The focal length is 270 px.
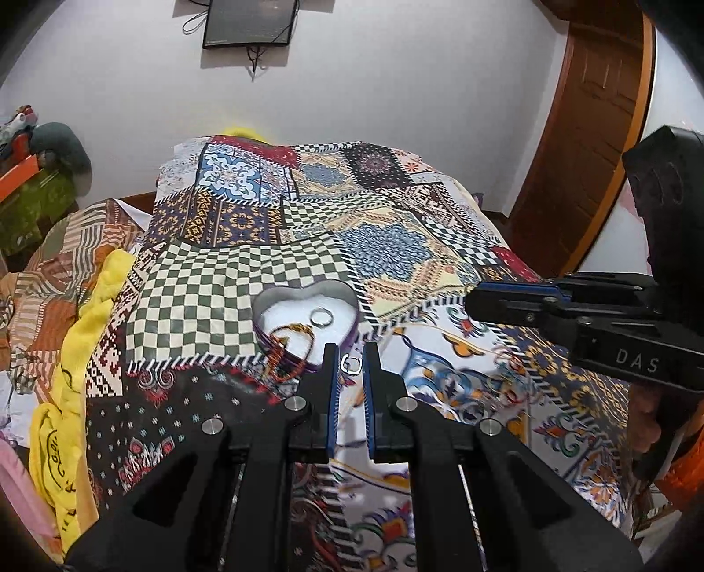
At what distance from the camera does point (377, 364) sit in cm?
10.5

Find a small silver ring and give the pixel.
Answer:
(351,363)

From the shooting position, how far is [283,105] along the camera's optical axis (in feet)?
3.560

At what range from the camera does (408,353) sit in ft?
0.732

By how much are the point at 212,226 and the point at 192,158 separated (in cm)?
20.9

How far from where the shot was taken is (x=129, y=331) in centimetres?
20.5

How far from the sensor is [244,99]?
3.263 feet

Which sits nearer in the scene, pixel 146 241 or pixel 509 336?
pixel 509 336

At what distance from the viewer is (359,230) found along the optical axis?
0.397 meters

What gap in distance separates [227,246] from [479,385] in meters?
0.357

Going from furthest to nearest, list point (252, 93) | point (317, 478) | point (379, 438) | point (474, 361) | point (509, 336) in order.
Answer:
1. point (252, 93)
2. point (509, 336)
3. point (474, 361)
4. point (317, 478)
5. point (379, 438)

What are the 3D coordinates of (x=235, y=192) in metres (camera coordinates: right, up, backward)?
(-0.217, 0.167, -0.445)

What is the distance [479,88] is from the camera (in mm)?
1238

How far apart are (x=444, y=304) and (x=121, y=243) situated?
0.856m

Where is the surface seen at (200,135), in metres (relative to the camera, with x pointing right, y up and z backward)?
(-0.753, 0.730, -1.033)

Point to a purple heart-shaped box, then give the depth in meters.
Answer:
(352, 303), 0.260 meters

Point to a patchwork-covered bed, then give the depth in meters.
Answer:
[396,246], 0.374 meters

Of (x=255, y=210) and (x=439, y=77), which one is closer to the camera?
(x=255, y=210)

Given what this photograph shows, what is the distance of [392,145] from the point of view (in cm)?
142.2

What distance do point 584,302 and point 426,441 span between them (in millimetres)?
132
